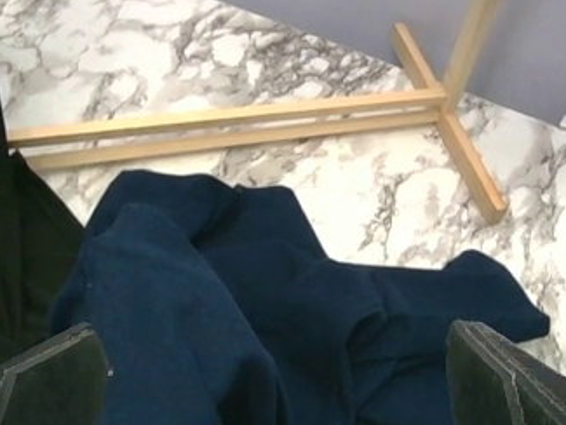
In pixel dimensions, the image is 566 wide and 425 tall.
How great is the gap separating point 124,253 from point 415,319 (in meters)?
0.26

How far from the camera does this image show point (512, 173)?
2.203 feet

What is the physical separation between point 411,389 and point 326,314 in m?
0.09

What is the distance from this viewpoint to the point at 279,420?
31.0 centimetres

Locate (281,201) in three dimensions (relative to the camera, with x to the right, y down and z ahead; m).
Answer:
(-0.001, -0.009, 0.602)

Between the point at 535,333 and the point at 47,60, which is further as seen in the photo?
the point at 47,60

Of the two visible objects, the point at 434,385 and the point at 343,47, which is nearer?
the point at 434,385

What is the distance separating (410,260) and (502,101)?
0.29 metres

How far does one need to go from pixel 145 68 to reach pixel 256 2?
19.6cm

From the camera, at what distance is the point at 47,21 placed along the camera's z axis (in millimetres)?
760

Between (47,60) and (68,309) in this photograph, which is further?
(47,60)

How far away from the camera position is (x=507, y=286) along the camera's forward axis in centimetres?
54.4

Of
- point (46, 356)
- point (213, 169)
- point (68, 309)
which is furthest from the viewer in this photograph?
point (213, 169)

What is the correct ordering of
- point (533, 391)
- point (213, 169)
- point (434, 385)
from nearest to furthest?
1. point (533, 391)
2. point (434, 385)
3. point (213, 169)

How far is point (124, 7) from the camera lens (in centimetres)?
78.5

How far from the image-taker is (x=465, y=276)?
0.55 m

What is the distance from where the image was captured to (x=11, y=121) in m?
0.66

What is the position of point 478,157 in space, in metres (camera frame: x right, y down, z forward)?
(0.186, -0.052, 0.648)

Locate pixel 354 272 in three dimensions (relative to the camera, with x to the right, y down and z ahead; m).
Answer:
(0.050, 0.043, 0.479)

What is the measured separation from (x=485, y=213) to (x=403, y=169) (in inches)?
3.49

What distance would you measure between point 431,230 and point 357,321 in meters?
0.21

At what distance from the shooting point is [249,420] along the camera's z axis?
0.946ft

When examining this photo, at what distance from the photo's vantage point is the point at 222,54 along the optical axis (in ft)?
2.45
